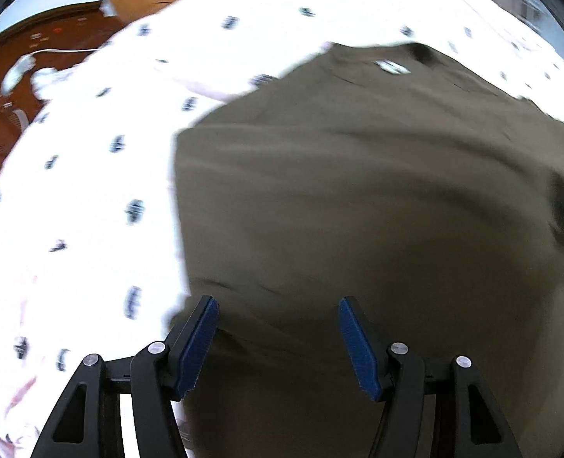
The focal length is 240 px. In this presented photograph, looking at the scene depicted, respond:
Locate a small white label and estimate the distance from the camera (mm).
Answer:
(391, 66), 257 mm

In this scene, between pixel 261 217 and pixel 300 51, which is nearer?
pixel 261 217

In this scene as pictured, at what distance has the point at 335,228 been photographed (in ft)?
0.534

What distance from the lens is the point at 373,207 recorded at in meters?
0.164

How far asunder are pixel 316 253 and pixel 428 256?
0.078 metres

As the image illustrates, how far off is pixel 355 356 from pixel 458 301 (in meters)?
0.099

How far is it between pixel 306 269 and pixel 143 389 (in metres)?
0.120

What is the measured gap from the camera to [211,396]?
0.102m

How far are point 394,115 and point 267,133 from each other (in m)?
0.131

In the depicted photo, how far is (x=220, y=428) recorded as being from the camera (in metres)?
0.095

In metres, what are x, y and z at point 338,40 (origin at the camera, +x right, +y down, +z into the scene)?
(0.095, -0.314, 0.296)

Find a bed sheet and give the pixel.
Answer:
(80, 196)

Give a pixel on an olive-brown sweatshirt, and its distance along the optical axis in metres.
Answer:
(372, 196), 0.168 metres

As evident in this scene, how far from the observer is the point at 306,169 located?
18.8 centimetres

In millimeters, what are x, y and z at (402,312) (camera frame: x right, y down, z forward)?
(71, 48, 122)

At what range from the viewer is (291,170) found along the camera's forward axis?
0.625 ft

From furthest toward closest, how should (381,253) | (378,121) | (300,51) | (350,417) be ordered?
1. (300,51)
2. (378,121)
3. (381,253)
4. (350,417)

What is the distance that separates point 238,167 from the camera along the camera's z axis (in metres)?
0.204

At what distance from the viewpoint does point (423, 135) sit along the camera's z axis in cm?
18.8

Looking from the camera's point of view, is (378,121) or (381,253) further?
(378,121)
